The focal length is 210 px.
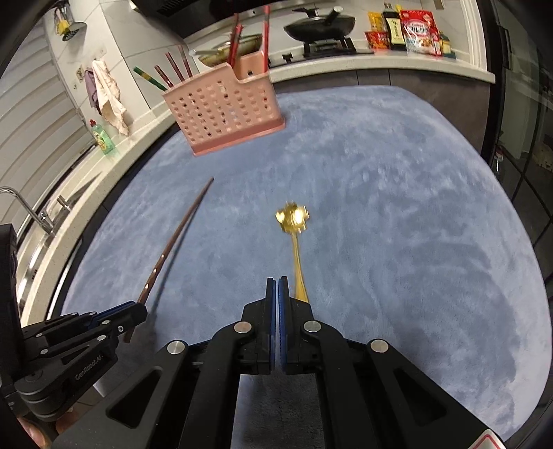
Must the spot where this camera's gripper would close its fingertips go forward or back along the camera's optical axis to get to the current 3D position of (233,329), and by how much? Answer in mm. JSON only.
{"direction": "back", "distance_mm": 53}

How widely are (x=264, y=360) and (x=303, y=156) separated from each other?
247 mm

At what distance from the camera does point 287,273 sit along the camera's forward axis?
0.168 metres

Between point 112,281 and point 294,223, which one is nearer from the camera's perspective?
point 294,223

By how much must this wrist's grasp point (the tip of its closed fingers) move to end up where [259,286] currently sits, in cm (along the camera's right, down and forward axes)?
(-1.6, 0.7, 3.8)

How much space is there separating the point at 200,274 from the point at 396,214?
188mm

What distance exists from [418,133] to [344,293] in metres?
0.262

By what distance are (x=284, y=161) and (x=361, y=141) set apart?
10.9 cm

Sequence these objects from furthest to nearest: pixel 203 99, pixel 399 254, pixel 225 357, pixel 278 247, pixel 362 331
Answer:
pixel 203 99 > pixel 278 247 > pixel 399 254 > pixel 362 331 > pixel 225 357

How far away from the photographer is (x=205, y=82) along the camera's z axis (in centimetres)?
26.3

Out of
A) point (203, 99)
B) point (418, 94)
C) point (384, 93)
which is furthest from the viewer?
point (418, 94)

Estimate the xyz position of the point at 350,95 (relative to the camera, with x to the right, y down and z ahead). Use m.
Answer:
(0.161, -0.305, 0.389)

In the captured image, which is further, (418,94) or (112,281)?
(418,94)

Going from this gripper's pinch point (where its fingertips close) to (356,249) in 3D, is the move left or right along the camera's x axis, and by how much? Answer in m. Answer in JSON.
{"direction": "right", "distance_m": 0.061}

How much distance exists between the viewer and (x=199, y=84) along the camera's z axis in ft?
0.870

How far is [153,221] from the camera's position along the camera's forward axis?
27.5 centimetres

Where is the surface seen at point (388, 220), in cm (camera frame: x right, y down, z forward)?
(9.7, -1.0, 17.0)

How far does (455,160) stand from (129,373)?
1.430 feet

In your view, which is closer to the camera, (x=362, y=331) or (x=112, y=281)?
(x=362, y=331)

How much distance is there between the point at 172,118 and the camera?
2.147 ft

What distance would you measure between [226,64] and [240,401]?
1.297 ft

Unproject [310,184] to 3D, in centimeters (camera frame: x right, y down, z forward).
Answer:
(3.5, -5.2, 22.6)

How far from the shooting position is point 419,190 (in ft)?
0.586

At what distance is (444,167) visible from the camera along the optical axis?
0.187 meters

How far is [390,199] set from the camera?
18.3 centimetres

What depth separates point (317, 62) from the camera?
528 millimetres

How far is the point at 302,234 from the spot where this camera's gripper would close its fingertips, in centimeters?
7.1
